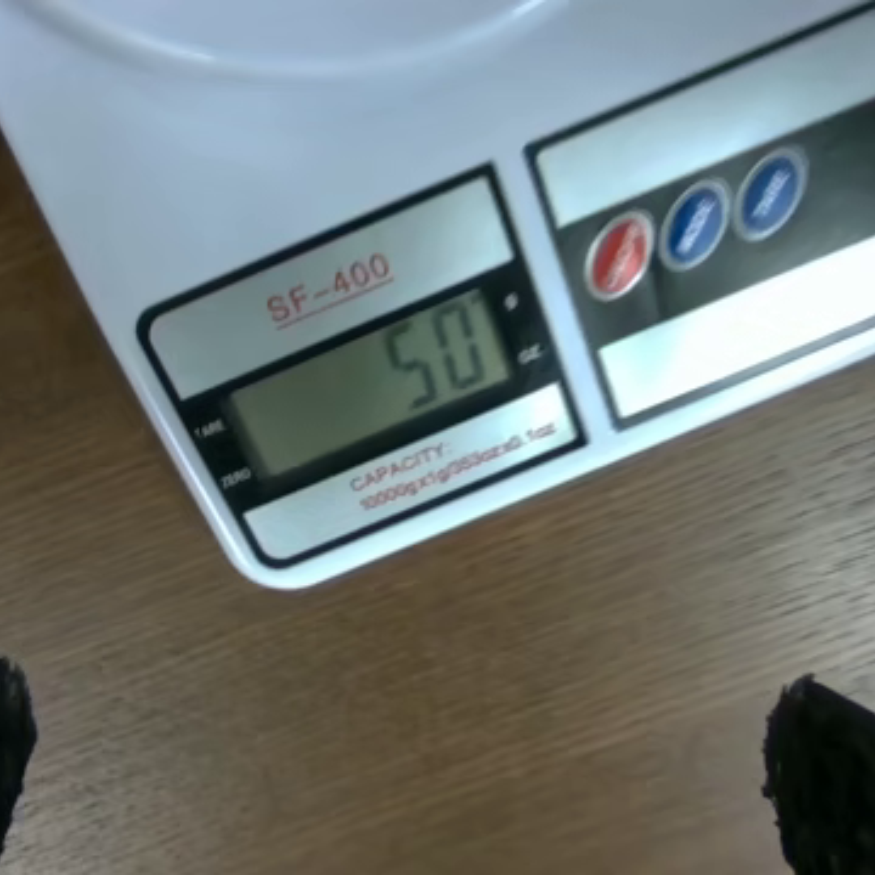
Input: How wide must the gripper open to fit around the display? I need it in mm.
Output: 18 millimeters
Input: Tell me the distance from the viewpoint to the scale. I need it in mm.
Output: 138 millimeters
Input: How big is the display along its longest side? I need it in mm.
Output: 50 millimeters
Input: Compute the norm of the vector from the scale located at x=475, y=234 to the display located at x=431, y=360. I need it in mm.
Output: 24 millimeters
Input: distance from camera to the display? I need it in mm.
Output: 145 millimeters
